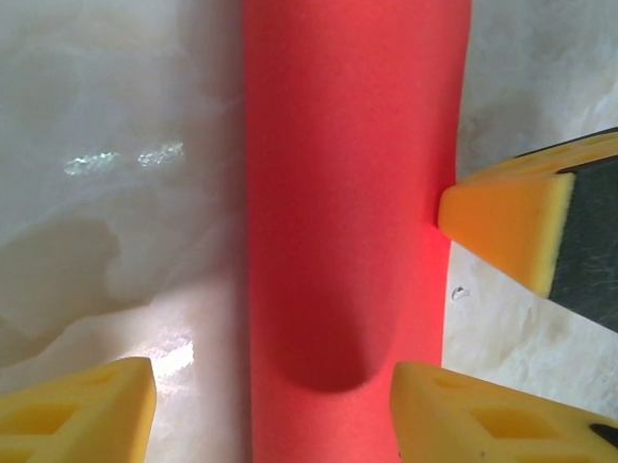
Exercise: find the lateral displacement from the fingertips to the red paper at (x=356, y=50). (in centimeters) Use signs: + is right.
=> +1.8
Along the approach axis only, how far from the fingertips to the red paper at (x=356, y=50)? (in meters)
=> 0.030
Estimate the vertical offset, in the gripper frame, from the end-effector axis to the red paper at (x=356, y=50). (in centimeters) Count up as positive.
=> +6.7
